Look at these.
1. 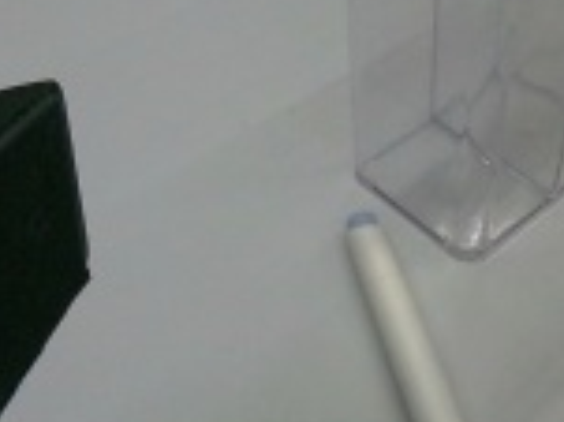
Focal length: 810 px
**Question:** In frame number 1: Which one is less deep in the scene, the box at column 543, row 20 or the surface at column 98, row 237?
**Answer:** The box at column 543, row 20.

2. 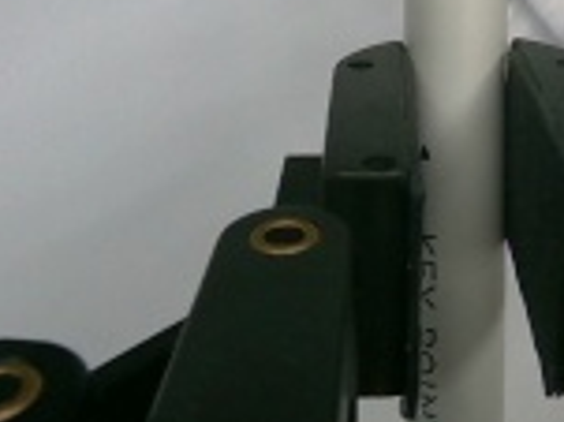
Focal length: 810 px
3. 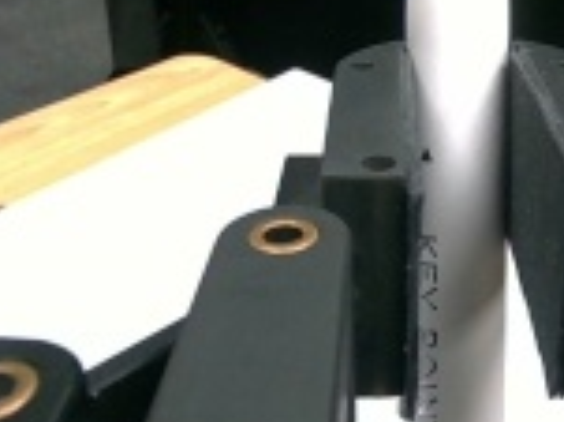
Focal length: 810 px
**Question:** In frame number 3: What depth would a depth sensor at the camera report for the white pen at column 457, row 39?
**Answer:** 3.6 inches.

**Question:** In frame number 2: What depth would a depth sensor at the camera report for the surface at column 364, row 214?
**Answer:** 3.1 inches.

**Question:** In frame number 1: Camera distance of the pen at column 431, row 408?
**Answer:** 8.6 inches.

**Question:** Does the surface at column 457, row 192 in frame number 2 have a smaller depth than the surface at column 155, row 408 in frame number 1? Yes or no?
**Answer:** Yes.

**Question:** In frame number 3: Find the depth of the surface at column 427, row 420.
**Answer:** 3.8 inches.

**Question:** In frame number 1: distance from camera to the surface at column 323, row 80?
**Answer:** 13.3 inches.

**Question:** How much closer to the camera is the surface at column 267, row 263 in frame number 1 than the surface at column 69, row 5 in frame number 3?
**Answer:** 84.1 inches.

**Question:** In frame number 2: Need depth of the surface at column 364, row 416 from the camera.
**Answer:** 7.2 inches.

